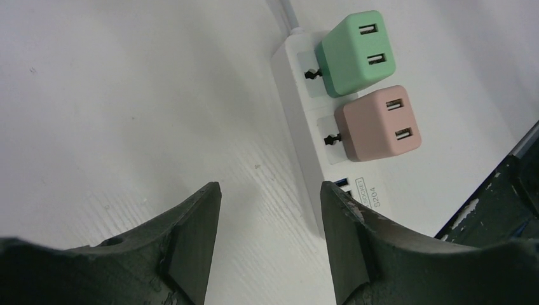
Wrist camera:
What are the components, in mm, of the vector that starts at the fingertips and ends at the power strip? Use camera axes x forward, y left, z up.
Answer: 55, -24, 31
